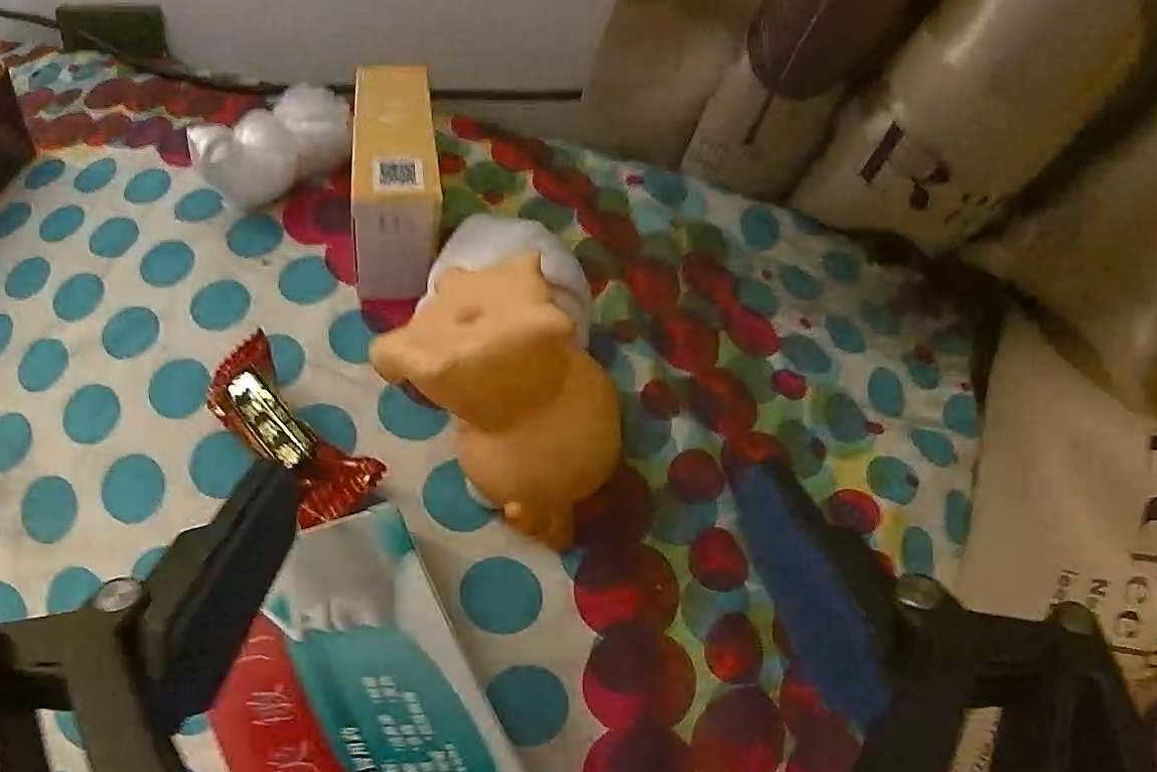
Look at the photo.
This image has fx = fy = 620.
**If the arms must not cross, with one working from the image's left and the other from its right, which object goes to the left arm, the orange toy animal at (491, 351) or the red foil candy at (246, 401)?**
The red foil candy

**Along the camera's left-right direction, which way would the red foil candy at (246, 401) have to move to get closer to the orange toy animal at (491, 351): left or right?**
Right

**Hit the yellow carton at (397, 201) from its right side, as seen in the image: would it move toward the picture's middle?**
No

